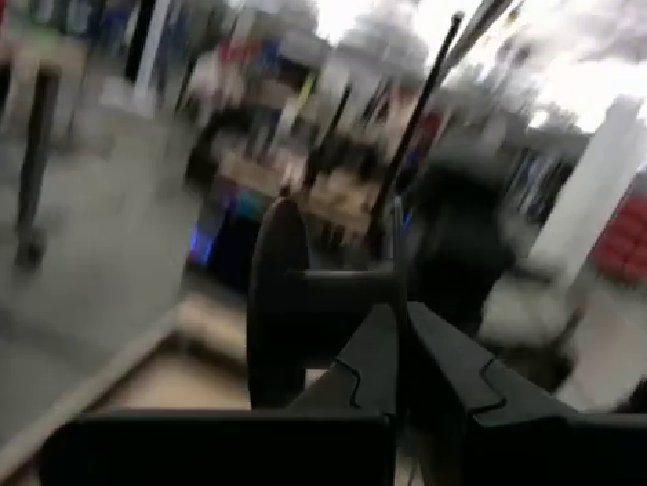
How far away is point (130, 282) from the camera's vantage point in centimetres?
225.4

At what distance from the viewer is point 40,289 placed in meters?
1.981

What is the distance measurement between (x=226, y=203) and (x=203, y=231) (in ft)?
0.713

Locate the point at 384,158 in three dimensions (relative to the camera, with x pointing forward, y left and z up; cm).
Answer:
(318.6, -43.9, 60.7)

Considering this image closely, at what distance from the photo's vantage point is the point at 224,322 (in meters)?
0.896

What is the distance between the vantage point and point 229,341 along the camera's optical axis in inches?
33.08

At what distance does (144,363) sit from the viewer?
719 mm

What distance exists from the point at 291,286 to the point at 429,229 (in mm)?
202

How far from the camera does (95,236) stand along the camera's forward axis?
8.315ft

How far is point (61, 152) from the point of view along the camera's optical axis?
3.424 m

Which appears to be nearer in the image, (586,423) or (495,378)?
(586,423)

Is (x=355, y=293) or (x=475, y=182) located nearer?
(x=355, y=293)

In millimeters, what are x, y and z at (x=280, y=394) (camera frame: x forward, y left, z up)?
(124, 12, -42)

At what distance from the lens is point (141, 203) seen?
314.8 centimetres

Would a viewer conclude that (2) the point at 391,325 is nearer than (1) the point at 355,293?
Yes

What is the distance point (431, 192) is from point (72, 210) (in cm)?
283.7

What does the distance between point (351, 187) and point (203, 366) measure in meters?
1.910

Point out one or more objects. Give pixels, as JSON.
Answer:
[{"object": "axle", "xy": [345, 275]}]
